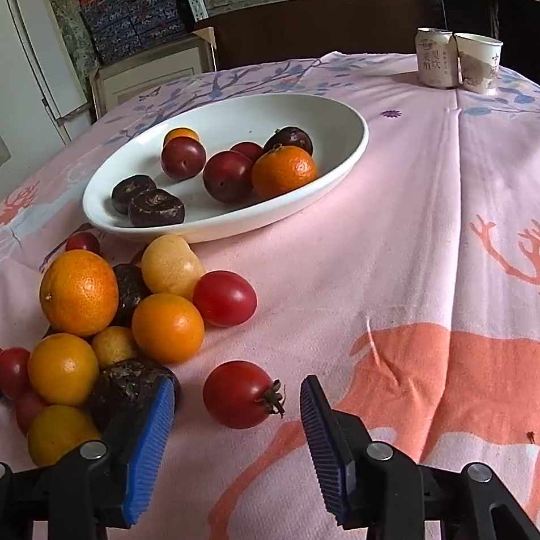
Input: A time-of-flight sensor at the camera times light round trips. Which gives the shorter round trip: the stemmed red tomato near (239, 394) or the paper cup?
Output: The stemmed red tomato
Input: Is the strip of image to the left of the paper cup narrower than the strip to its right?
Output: No
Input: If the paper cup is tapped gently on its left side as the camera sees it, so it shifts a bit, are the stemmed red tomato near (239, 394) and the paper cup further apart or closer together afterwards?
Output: Further apart
